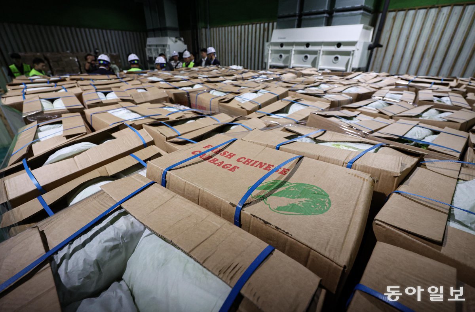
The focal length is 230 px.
* **dist the spot at pixel 422,267 to the white plastic bag at pixel 95,257 (cm):** 60.4
* **nearer the camera, the spot at pixel 105,218 or the spot at pixel 422,267:** spot at pixel 422,267
* **camera depth of the spot at pixel 343,237 (cm):** 41.3
* **the spot at pixel 105,218 → the spot at pixel 236,212 length (cm):** 29.1
* **depth of the spot at pixel 236,212 (cm):** 48.0
